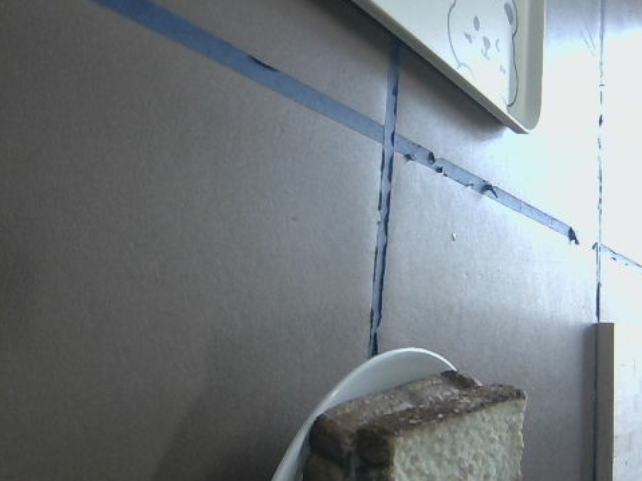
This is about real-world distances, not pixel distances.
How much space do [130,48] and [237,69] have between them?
0.049 meters

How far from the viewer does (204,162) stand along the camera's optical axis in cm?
23.4

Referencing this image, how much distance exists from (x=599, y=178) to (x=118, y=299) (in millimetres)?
571

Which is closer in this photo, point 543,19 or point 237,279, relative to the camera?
point 237,279

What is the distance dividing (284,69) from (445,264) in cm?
16.9

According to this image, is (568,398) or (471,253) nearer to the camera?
(471,253)

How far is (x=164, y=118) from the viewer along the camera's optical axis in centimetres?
22.0

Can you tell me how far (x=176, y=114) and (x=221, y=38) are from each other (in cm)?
4.1

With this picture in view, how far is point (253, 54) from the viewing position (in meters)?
0.256

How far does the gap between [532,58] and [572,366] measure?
10.82 inches

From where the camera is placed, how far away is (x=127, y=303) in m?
0.207

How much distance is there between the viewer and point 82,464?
194mm

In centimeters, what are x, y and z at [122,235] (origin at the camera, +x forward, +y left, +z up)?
(20.6, 6.6, 0.2)

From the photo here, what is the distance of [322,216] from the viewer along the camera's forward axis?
28.8 cm

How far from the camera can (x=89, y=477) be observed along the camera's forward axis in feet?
0.641

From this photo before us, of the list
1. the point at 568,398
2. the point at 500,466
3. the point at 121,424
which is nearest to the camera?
the point at 121,424

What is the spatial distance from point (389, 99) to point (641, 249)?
1.917ft

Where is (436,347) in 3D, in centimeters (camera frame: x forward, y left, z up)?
(37.0, -6.8, -6.3)

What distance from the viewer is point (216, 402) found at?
236 mm

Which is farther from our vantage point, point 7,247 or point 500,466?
point 500,466

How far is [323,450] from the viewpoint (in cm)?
22.3

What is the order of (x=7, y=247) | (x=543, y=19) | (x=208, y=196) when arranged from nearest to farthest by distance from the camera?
(x=7, y=247)
(x=208, y=196)
(x=543, y=19)

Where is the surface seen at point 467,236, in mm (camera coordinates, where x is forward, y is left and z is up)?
(404, -95, 3)
